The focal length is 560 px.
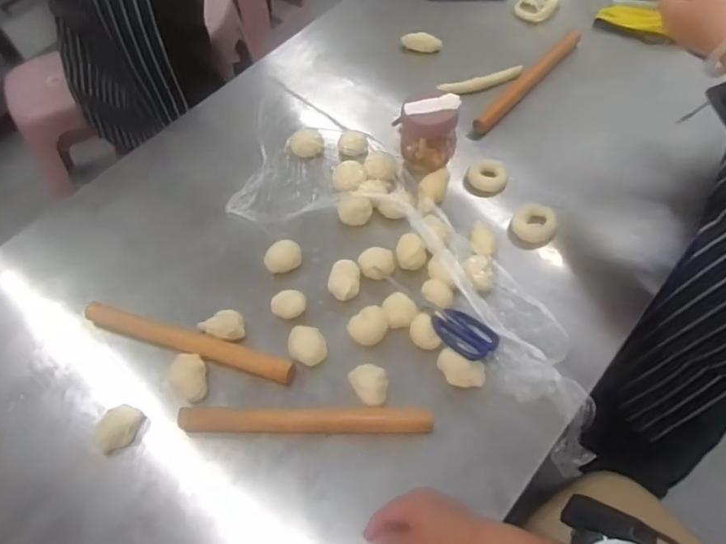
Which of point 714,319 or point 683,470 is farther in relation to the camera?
point 683,470

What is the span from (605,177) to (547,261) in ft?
0.895

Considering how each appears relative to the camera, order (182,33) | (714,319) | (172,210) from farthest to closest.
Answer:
(182,33), (172,210), (714,319)

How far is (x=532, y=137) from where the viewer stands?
0.950 meters

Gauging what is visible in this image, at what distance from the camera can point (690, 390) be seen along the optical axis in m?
0.888

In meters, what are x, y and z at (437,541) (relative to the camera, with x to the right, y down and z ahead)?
(0.071, 0.259, 0.539)

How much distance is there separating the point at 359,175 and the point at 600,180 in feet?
1.350

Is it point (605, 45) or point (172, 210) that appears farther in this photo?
point (605, 45)

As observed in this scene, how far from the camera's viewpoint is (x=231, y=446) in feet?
2.136

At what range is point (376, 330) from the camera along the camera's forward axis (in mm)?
711

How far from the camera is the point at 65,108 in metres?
1.570

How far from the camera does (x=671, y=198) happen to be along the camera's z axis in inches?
36.48

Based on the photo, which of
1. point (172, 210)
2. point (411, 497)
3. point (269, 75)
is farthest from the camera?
point (269, 75)

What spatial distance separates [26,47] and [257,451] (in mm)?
2035

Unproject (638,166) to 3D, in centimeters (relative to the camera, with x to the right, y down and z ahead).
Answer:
(44.9, -17.2, 92.9)

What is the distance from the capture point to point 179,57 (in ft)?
3.773

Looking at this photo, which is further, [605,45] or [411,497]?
[605,45]

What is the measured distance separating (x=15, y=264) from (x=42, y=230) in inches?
2.66

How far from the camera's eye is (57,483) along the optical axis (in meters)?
0.637

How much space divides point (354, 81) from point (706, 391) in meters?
0.769

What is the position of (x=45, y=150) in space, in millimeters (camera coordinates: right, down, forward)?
(-907, -347, 1565)

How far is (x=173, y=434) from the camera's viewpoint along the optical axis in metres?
0.659

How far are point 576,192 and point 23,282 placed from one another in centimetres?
87.4
